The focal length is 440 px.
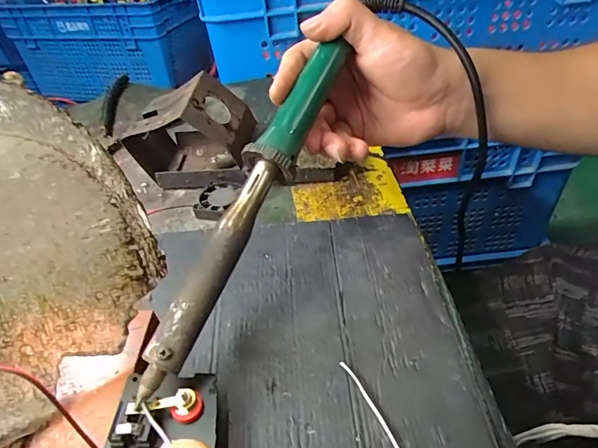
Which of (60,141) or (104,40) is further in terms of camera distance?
(104,40)

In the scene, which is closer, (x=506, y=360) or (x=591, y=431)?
(x=591, y=431)

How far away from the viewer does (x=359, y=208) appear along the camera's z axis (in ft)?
1.191

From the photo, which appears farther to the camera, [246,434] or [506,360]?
[506,360]

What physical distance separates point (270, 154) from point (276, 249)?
10.4cm

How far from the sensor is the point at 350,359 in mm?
260

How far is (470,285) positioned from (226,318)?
0.289m

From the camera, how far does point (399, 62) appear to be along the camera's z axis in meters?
0.272

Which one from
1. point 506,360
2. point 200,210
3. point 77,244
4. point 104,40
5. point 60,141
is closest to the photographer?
point 60,141

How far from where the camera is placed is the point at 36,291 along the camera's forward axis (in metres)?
0.226

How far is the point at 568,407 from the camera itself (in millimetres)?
364

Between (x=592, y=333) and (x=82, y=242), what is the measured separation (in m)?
0.399

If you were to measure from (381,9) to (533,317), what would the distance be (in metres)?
0.303

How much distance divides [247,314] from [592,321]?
30.0cm

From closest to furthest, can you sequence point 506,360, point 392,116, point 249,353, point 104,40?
point 249,353 → point 392,116 → point 506,360 → point 104,40

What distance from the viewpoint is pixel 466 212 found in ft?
2.622

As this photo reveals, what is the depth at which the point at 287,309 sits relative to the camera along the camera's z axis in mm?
291

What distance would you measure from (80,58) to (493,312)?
1.428m

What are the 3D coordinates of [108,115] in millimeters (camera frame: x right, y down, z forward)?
(-214, -123, 498)

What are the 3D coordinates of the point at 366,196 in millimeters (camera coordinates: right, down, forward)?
(57, -24, 374)

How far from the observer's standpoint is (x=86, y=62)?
1.395m

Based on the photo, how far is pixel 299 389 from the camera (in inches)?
9.81

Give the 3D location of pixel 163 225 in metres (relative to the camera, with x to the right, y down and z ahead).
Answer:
(-0.114, 0.001, 0.373)
